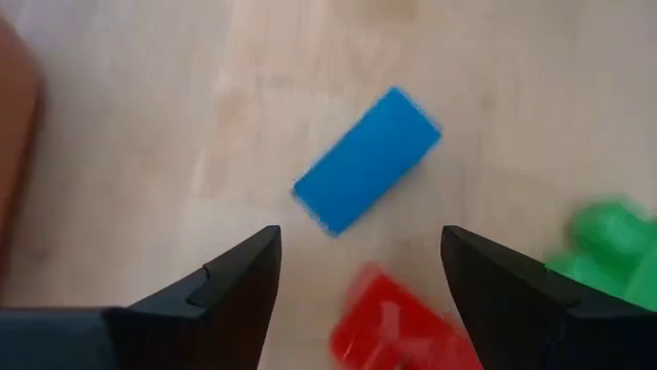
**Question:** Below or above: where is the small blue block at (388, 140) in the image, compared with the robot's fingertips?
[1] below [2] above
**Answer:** 2

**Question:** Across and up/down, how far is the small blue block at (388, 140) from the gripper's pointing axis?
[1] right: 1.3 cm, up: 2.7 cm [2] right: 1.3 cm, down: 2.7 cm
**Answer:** 1

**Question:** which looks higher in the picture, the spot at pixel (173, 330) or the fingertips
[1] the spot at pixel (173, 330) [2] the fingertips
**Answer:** 2

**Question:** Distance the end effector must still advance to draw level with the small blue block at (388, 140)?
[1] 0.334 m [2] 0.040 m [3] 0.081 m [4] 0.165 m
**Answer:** 2

